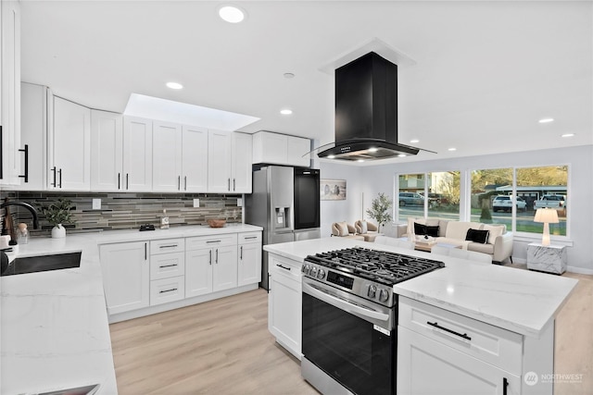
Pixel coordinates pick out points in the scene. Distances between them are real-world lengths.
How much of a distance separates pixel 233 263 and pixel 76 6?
299 centimetres

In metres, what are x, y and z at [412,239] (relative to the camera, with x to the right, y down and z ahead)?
(2.60, 0.93, 6.23)

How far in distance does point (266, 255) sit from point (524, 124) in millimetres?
3891

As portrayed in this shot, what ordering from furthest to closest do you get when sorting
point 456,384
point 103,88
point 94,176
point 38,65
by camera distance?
point 94,176 > point 103,88 > point 38,65 > point 456,384

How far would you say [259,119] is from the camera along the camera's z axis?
3545mm

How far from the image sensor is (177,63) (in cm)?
207

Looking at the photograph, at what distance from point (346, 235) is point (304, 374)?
4824 mm

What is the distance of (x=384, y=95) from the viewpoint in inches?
78.0

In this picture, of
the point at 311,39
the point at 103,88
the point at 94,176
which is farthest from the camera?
the point at 94,176

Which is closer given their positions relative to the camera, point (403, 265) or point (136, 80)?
point (403, 265)

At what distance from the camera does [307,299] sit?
2094 millimetres

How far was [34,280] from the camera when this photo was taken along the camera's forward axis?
1.47 m

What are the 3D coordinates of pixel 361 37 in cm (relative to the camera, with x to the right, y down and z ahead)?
(40, -98, 171)

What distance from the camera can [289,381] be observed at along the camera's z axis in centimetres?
210

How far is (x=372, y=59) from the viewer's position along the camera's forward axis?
189 cm

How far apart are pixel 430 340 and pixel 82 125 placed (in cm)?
371

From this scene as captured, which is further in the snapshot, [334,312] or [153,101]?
[153,101]

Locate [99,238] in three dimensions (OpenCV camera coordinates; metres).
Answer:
(-2.09, 0.43, 2.97)

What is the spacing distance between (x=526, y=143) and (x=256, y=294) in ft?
17.5

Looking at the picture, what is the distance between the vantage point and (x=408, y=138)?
458 cm

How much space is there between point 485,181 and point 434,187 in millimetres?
1173

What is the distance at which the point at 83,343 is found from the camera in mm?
836

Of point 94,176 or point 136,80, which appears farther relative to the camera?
point 94,176
